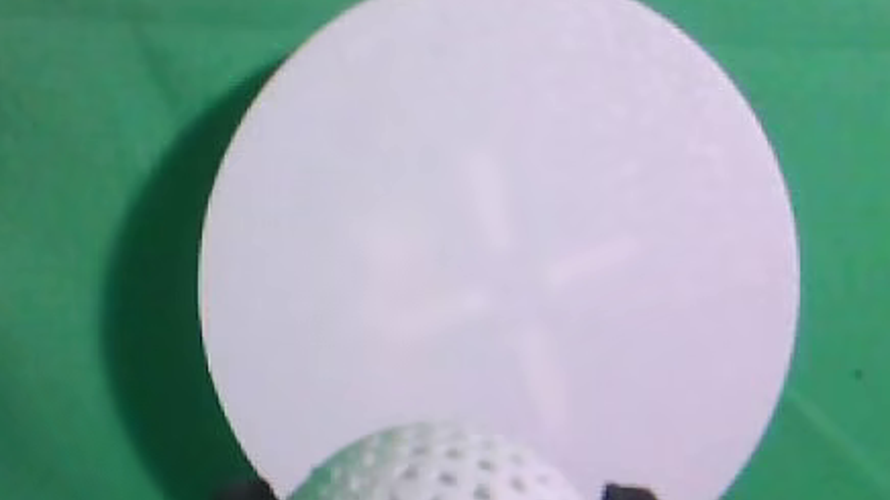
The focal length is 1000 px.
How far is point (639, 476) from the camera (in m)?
0.201
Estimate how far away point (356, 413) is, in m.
0.196
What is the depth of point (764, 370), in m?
0.203
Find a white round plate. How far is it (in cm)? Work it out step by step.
Pixel: (499, 209)
Endpoints: (207, 217), (798, 259)
Size in the image = √((798 - 207)² + (259 - 217)²) = 592 px
Physical size ≈ 11.8 cm
Distance = focal length × physical size / size in the image = 1000 × 11.8 / 592 = 19.9 cm
